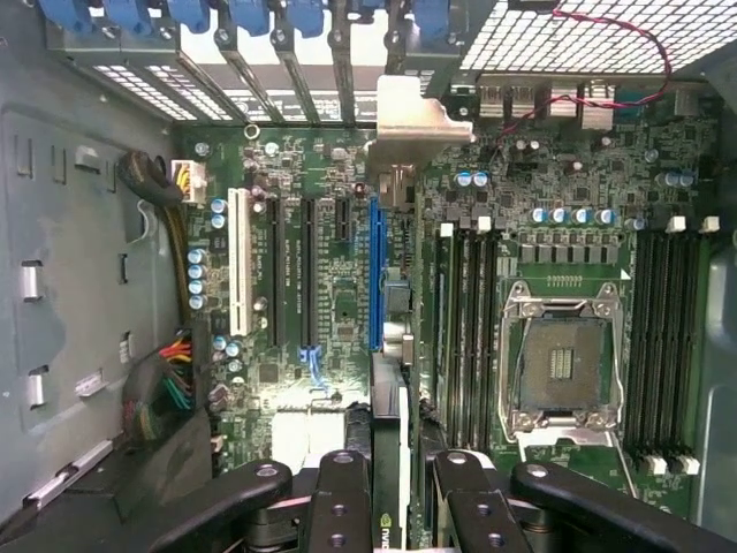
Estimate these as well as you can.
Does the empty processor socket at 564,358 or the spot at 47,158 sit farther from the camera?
empty processor socket at 564,358
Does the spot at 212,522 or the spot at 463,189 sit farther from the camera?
spot at 463,189
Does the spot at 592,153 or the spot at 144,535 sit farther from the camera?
spot at 592,153
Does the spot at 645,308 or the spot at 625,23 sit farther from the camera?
spot at 645,308
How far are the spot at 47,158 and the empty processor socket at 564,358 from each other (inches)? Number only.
11.2
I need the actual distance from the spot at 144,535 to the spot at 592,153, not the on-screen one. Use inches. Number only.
11.3
